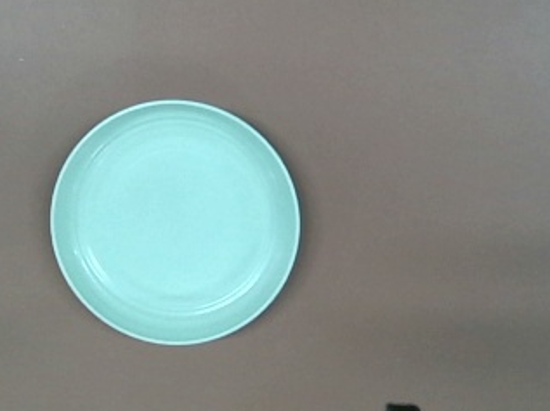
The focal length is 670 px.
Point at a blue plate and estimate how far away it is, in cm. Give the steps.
Pixel: (172, 202)
Endpoints: (51, 222), (299, 222)
Apparent span = 299 - 51 = 248 px
Physical span ≈ 19.9 cm
Depth = focal length · physical span / apparent span = 670 · 19.9 / 248 = 53.8 cm
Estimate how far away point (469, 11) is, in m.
0.53
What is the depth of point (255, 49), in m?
0.54
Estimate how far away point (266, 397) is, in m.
0.57
